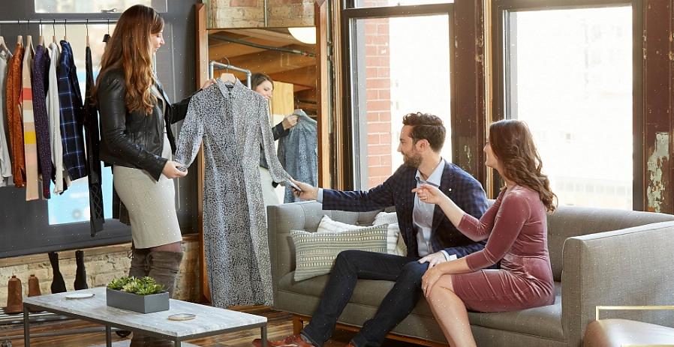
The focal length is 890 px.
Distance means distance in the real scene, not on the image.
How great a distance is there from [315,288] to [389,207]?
808mm

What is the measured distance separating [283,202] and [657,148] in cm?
226

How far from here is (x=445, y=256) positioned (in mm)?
3836

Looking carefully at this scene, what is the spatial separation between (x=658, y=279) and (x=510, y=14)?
1.72 metres

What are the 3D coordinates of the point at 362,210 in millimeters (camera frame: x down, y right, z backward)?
(178, 122, -4324)

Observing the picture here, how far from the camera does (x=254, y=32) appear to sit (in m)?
5.39

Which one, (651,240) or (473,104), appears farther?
(473,104)

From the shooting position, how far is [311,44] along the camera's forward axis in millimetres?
5414

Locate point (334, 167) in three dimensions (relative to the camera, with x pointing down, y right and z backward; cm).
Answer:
(-4, -2, -555)

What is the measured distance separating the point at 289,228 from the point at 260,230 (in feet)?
1.94

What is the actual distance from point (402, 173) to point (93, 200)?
162 centimetres

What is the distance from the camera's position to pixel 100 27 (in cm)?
535

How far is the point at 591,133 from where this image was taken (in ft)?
14.3

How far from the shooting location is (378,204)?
431cm

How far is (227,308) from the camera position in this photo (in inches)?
203

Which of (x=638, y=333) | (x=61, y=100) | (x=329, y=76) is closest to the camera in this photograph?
(x=638, y=333)

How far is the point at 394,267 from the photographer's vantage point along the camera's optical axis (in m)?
4.02

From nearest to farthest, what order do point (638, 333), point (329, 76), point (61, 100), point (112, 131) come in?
1. point (638, 333)
2. point (112, 131)
3. point (61, 100)
4. point (329, 76)

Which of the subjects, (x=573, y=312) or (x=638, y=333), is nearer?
(x=638, y=333)

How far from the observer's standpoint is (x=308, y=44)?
541cm

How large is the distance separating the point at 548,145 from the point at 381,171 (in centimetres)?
116

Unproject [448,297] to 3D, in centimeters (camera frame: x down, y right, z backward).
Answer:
(49, 44, -352)

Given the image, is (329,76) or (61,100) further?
(329,76)
